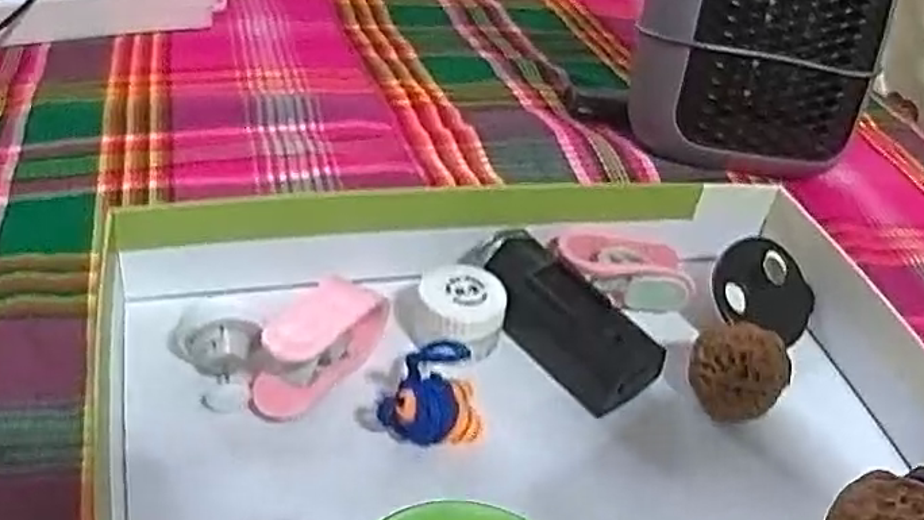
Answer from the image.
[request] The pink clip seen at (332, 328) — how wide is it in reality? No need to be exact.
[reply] approximately 24 millimeters
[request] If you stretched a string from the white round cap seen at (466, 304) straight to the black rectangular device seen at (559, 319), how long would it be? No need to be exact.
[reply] approximately 28 millimeters
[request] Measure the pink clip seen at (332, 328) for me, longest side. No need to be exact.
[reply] approximately 45 millimeters
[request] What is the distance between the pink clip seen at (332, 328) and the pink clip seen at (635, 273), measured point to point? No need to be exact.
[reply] approximately 107 millimeters
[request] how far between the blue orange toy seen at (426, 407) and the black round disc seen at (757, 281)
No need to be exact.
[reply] approximately 132 millimeters
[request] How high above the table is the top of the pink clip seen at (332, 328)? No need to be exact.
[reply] approximately 26 millimeters
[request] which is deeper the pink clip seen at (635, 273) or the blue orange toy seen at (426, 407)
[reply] the pink clip
